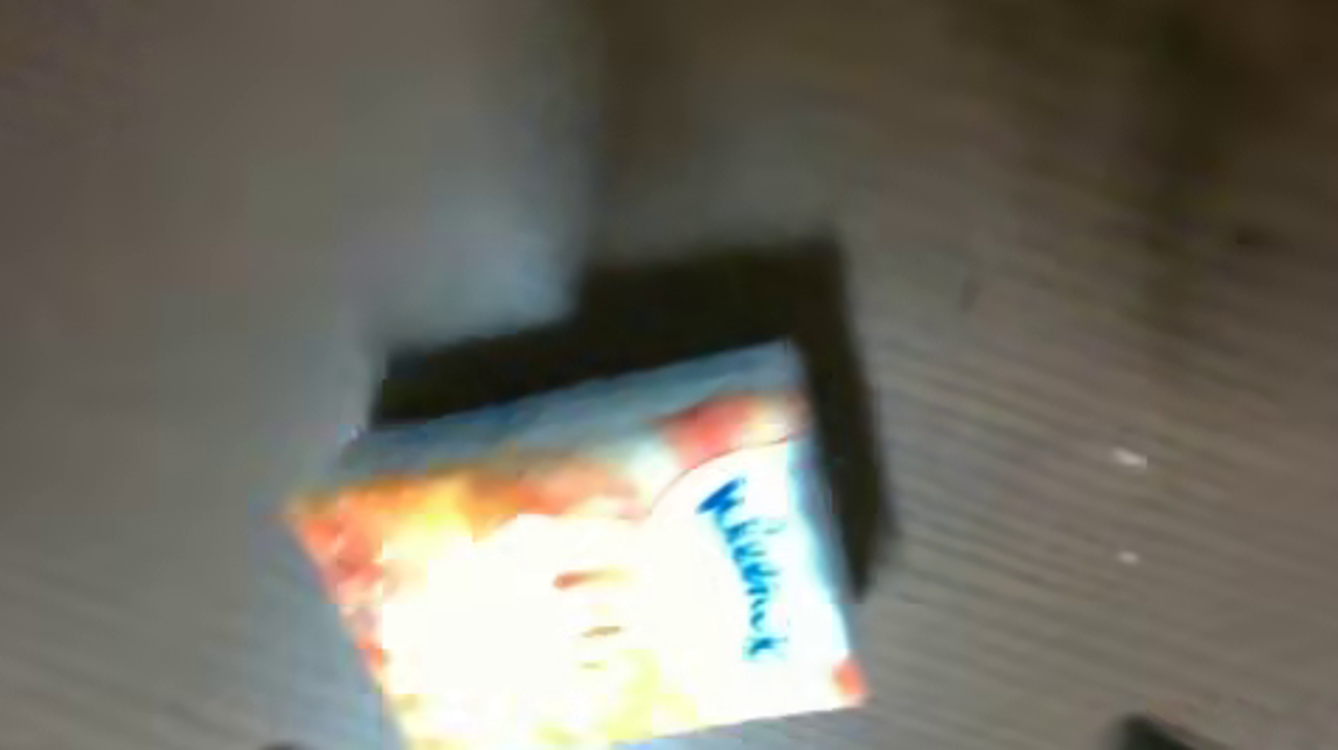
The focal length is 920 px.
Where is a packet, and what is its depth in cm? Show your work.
Pixel: (574, 549)
Endpoints: (346, 625), (829, 520)
Size in the image = sqrt((829 - 346)^2 + (625 - 520)^2) = 494 px
Actual size: about 7.3 cm
Distance from the camera = focal length * actual size / size in the image = 920 * 7.3 / 494 = 13.6 cm
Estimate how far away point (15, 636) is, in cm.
17.7
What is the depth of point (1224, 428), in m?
0.140
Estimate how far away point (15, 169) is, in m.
0.136
